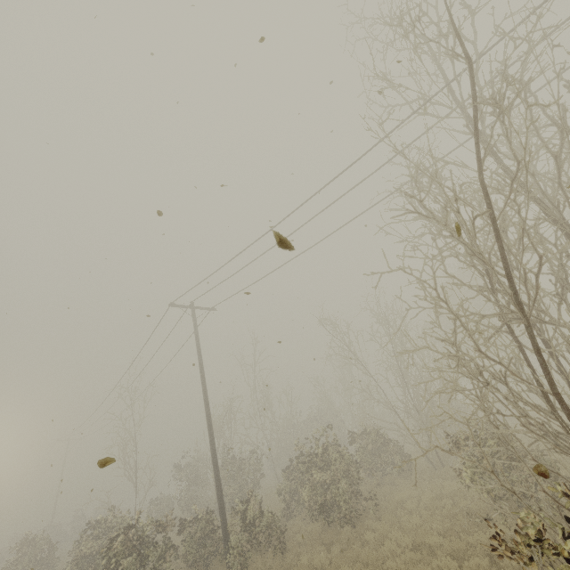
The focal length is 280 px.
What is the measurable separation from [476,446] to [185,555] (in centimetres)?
1270

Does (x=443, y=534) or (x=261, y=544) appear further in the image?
(x=261, y=544)

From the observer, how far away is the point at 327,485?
44.7ft

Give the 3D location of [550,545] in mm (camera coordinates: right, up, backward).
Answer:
(3225, -3160, -3457)

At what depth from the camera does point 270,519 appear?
11.8 metres

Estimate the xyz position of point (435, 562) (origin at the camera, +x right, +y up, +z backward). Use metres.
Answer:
(4.02, -7.43, -7.64)

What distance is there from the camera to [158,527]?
1094 centimetres

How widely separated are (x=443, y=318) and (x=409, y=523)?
24.7 m

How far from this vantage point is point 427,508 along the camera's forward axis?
37.1 feet

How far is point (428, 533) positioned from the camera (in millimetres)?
8789

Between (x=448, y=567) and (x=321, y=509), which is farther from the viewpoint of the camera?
(x=321, y=509)

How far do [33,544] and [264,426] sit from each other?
17.0 metres

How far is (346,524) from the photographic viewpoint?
38.3ft

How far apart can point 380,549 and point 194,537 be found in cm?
833

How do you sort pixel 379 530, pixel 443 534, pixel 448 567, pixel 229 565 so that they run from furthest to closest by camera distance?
pixel 229 565
pixel 379 530
pixel 443 534
pixel 448 567

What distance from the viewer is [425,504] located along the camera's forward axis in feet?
37.9

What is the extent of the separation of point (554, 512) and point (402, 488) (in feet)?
26.1

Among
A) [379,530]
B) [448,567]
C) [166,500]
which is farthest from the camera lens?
[166,500]

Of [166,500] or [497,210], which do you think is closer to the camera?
[497,210]

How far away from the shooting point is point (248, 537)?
459 inches

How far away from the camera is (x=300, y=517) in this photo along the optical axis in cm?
1446

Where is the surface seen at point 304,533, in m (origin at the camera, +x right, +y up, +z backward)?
(0.84, -10.89, -12.52)

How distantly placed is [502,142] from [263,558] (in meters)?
17.0
